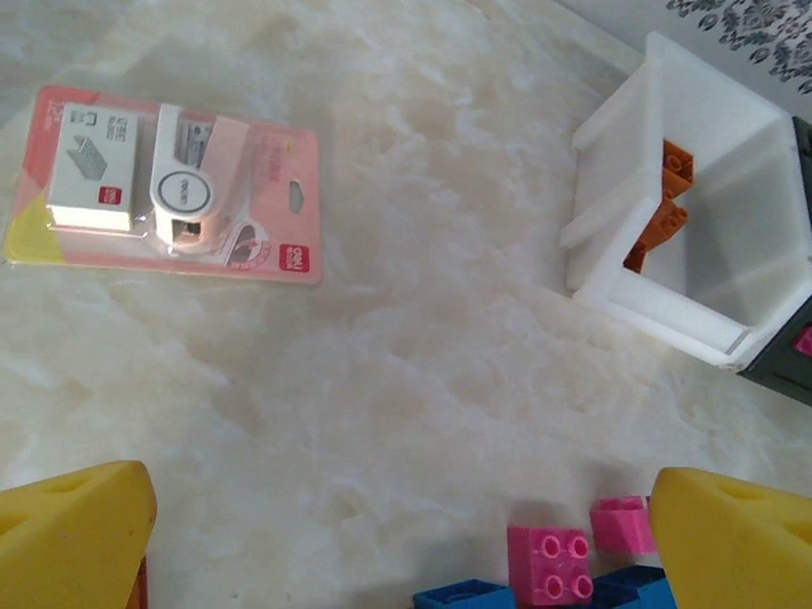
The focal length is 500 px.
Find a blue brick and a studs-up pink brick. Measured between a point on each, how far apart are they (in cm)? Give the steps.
Blue brick: pixel (486, 590), depth ≈ 21.3 cm
Studs-up pink brick: pixel (548, 558), depth ≈ 22.1 cm
Difference in the image plane ≈ 3.1 cm
Depth difference = 22.1 - 21.3 = 0.8 cm
Distance = √(difference in the image plane² + depth difference²) = √(3.1² + 0.8²) = 3.2 cm
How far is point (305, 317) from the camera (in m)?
0.246
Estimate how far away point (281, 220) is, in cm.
25.8
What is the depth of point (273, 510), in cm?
21.0
